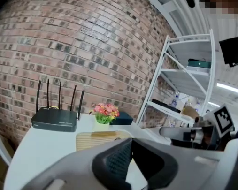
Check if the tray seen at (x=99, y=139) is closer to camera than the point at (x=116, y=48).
yes
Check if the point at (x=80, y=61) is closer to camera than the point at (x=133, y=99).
yes
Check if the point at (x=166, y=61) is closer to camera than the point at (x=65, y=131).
no
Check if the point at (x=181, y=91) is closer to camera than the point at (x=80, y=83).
no
